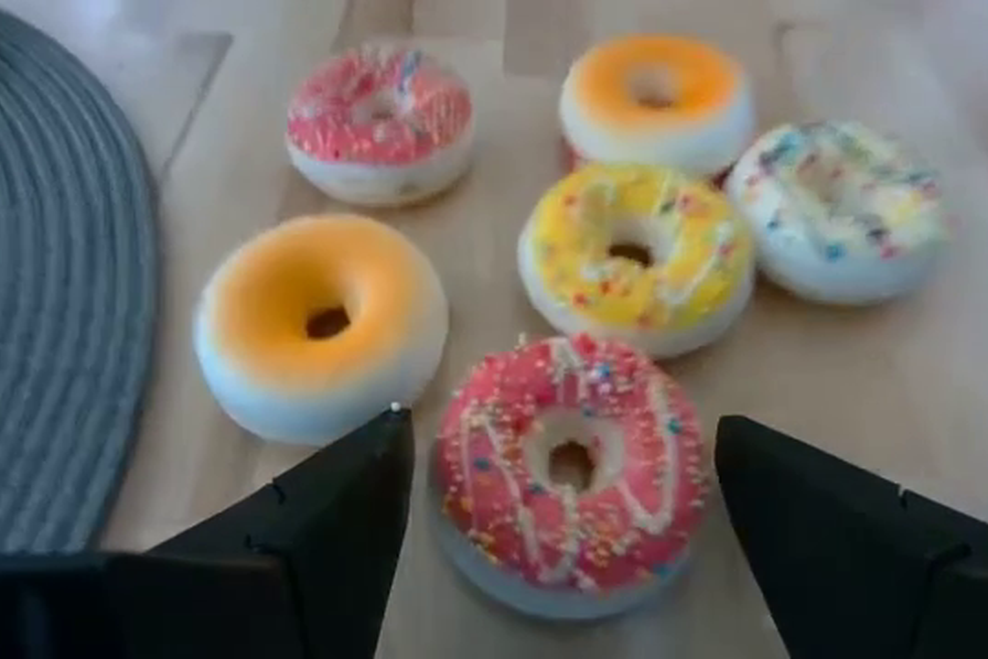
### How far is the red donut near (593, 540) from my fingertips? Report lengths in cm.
2 cm.

